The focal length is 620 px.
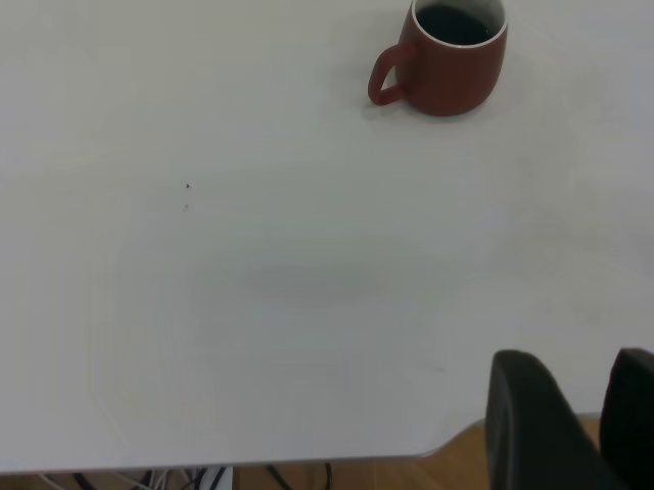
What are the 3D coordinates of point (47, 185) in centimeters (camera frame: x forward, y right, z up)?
(55.3, -25.1, 5.9)

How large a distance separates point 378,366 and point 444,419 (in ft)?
0.20

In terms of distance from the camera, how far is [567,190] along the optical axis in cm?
54.5

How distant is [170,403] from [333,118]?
29.0cm

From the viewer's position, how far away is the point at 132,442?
455mm

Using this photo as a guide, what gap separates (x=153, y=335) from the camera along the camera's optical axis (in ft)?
1.61

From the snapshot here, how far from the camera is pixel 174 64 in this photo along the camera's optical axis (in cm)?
61.3

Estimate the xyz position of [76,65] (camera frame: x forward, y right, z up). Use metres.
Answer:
(0.614, -0.250, 0.182)

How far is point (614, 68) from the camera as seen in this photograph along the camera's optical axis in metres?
0.60

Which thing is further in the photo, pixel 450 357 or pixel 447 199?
pixel 447 199

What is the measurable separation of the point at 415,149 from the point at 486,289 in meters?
0.15

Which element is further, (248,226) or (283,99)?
(283,99)

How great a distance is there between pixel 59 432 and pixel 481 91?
1.444ft

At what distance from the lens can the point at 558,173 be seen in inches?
21.77

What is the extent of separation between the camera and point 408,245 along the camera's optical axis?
20.58 inches

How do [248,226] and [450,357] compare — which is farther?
[248,226]

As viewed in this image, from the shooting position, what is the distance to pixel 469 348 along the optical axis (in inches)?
19.00
